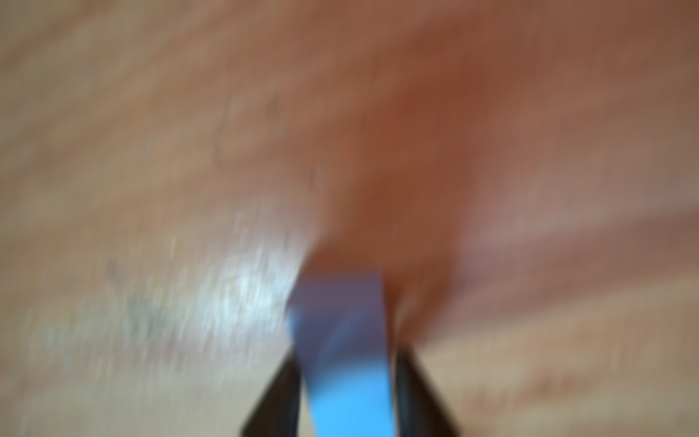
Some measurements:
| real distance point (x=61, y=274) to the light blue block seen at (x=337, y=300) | 105 millimetres. |
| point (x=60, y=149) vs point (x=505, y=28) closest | Point (x=505, y=28). |
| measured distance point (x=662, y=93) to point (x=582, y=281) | 51 millimetres. |
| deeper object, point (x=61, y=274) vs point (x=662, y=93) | Point (x=61, y=274). |
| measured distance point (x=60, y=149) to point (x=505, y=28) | 127 millimetres. |
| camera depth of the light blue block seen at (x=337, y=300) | 81 millimetres. |
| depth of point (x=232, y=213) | 86 millimetres. |
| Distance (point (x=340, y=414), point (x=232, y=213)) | 72 millimetres. |
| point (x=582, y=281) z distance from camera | 85 millimetres. |
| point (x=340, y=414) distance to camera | 93 millimetres. |
